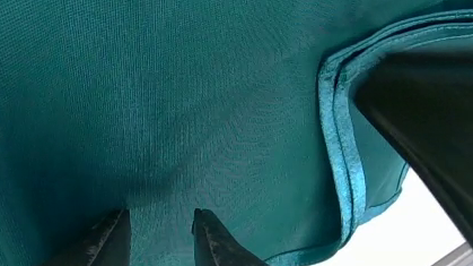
[request] Need the left-right offset of the cloth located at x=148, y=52 wrt the fingertips. Give it in cm.
[reply] Left by 0.2 centimeters.
[request] Compute the depth of the cloth in camera coordinates.
(a) 6.9 centimeters (b) 4.0 centimeters (c) 11.8 centimeters (d) 2.3 centimeters
[reply] c
